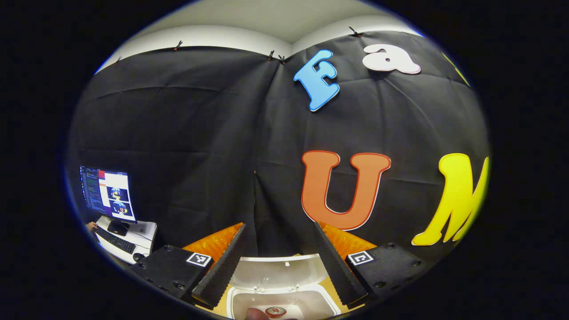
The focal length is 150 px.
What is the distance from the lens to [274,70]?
0.690 meters

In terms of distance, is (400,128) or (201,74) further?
(201,74)

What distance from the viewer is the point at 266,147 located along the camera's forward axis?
682 millimetres

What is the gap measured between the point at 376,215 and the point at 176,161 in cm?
86.5

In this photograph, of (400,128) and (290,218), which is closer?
(400,128)

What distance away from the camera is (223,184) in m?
0.661

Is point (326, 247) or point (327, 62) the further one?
point (327, 62)

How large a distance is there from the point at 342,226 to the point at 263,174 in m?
0.457

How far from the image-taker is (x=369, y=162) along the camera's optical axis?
359 millimetres

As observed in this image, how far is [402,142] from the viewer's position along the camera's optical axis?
28.4cm

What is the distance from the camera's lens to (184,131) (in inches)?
21.92

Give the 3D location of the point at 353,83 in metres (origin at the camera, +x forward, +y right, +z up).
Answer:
(0.392, 0.253, 0.335)

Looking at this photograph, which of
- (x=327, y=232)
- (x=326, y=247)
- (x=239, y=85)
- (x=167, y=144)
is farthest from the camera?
(x=239, y=85)

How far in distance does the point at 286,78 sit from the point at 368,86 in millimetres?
457

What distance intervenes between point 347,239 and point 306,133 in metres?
0.497

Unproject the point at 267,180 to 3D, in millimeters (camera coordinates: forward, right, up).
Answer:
(676, -80, -87)

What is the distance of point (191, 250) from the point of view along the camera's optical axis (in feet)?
0.228

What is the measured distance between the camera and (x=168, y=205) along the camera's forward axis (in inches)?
23.05

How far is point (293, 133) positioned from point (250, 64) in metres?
0.571

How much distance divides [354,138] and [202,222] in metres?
0.862

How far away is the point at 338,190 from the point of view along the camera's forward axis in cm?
42.4

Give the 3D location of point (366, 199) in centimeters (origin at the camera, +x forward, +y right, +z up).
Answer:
(35.2, 23.9, -11.6)

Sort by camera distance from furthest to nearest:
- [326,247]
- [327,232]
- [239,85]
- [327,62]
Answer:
[239,85]
[327,62]
[327,232]
[326,247]
